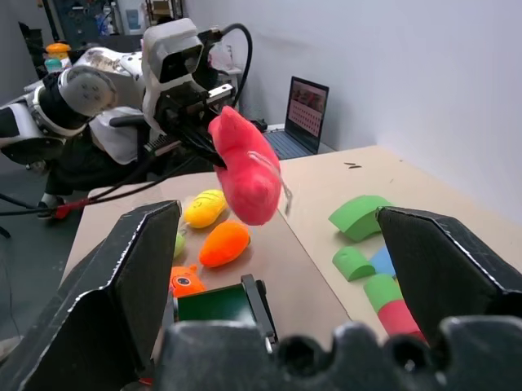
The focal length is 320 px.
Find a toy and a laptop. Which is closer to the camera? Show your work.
Toy: pixel (250, 181), depth: about 26.4 cm
Laptop: pixel (294, 142), depth: about 124.4 cm
Depths: 26.4 < 124.4
Closer to the camera: toy
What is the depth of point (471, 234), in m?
0.071
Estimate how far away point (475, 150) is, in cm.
63.5
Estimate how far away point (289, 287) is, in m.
0.462
